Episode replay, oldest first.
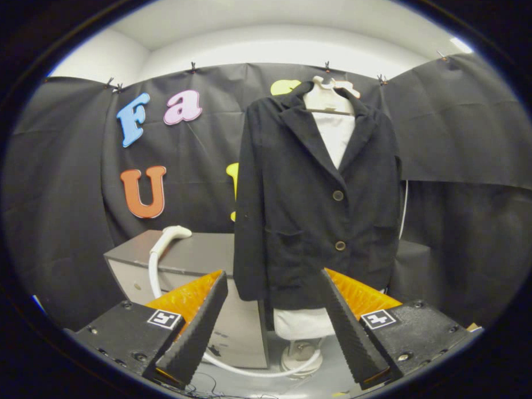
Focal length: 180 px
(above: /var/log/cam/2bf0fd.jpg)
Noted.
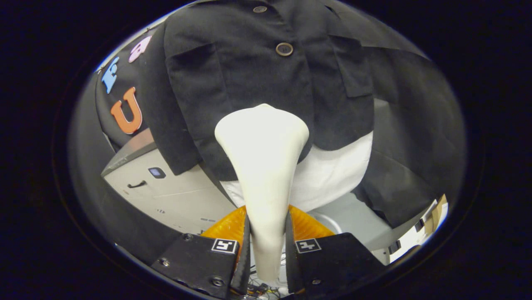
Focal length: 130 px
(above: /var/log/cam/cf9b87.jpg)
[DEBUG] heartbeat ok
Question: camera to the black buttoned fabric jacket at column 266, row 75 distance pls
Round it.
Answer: 14 centimeters

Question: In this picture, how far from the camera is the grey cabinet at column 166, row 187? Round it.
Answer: 27 centimeters

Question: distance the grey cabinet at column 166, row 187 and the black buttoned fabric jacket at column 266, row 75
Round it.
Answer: 38 centimeters

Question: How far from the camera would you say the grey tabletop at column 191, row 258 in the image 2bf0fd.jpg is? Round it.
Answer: 48 centimeters

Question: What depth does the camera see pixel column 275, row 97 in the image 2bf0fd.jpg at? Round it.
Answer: 41 centimeters

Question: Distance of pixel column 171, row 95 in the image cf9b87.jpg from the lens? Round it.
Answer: 15 centimeters

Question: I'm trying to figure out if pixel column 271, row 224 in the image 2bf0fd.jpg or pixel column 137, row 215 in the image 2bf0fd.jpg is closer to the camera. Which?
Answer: pixel column 271, row 224 in the image 2bf0fd.jpg

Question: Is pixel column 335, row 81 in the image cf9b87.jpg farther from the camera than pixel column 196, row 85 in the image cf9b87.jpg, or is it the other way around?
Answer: pixel column 335, row 81 in the image cf9b87.jpg

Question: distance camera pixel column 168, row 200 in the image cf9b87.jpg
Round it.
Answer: 29 centimeters

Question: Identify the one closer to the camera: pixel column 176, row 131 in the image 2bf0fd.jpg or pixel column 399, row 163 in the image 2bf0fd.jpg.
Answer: pixel column 399, row 163 in the image 2bf0fd.jpg

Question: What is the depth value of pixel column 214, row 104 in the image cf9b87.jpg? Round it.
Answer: 15 centimeters

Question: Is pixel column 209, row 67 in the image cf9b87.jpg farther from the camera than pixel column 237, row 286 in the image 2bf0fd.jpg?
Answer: no

